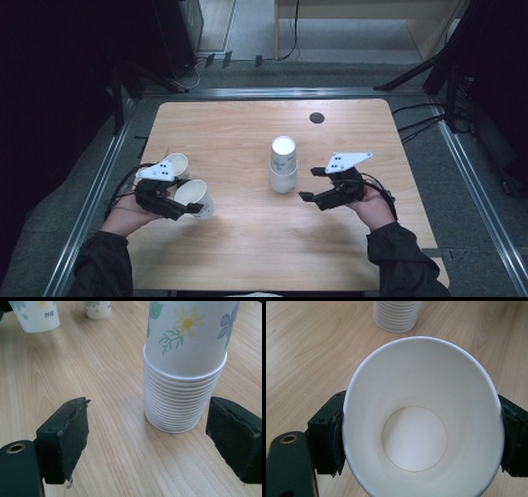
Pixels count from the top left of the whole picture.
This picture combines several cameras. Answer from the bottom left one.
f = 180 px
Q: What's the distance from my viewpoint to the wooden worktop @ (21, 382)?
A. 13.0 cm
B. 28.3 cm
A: B.
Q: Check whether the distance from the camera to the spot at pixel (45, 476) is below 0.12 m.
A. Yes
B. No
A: A.
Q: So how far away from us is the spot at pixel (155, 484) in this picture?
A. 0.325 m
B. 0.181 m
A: B.
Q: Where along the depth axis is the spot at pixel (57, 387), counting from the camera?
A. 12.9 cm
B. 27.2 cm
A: B.
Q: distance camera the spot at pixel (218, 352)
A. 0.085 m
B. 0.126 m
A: B.
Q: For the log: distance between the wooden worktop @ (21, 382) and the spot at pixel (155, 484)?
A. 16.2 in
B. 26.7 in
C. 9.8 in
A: C.
